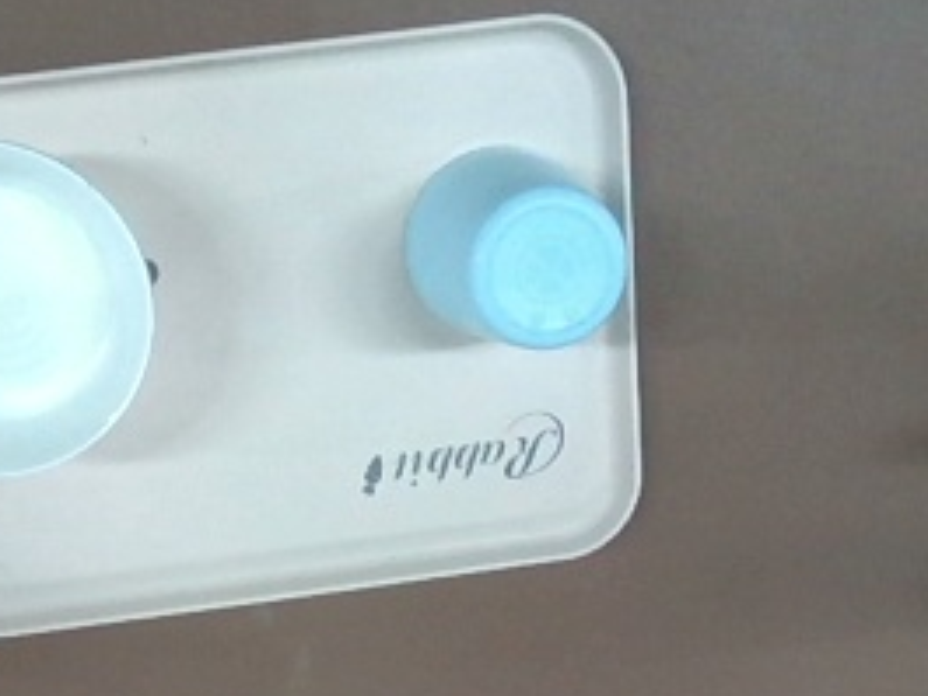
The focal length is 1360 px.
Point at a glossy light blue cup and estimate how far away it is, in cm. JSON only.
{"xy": [513, 250], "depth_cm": 46.1}
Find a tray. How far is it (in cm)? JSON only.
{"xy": [320, 442], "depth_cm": 56.5}
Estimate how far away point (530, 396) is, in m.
0.57
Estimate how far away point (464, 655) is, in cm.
60.1
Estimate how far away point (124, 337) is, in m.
0.50
